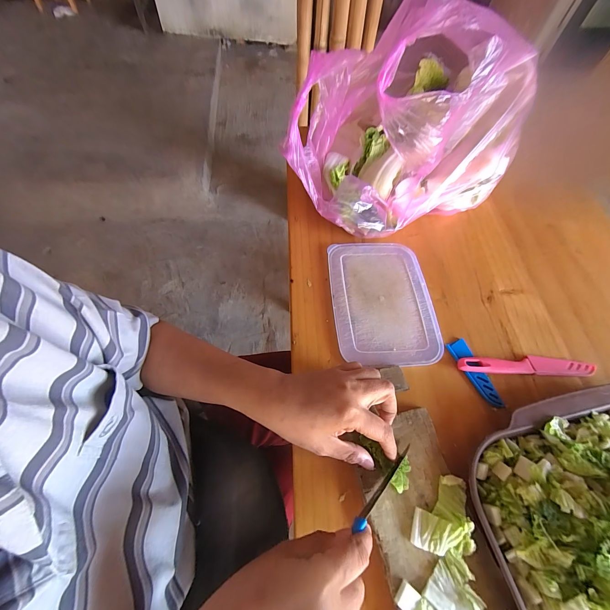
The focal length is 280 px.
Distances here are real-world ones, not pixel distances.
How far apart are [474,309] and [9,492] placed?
484 mm

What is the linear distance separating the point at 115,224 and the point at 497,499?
5.678 feet

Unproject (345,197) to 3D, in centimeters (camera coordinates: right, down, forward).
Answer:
(5.7, -15.3, 39.6)

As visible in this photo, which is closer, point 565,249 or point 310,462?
point 310,462

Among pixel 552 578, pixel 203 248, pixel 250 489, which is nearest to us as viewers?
pixel 552 578

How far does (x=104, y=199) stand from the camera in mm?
1445

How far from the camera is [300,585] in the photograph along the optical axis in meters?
0.18

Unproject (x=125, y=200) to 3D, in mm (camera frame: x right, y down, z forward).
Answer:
(-930, -541, 1455)

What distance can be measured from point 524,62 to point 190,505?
659 millimetres

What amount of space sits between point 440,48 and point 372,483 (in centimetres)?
62.3

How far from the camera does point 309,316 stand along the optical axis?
37.8 centimetres

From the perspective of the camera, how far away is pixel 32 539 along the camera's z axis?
0.17 meters

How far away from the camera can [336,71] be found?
37.9 cm

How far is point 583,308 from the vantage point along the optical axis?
404mm

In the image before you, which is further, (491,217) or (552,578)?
(491,217)

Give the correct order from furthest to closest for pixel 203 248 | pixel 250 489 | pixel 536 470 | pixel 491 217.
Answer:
pixel 203 248, pixel 491 217, pixel 250 489, pixel 536 470

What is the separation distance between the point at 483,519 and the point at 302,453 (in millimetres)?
173

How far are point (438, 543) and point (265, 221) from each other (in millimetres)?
1418

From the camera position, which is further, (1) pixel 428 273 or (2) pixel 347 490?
(1) pixel 428 273

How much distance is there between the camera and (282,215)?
1.47 metres

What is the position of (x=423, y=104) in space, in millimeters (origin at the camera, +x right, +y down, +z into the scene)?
(135, -230, 321)

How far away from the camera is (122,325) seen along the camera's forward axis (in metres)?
0.30

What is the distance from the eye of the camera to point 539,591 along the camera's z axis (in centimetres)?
23.2
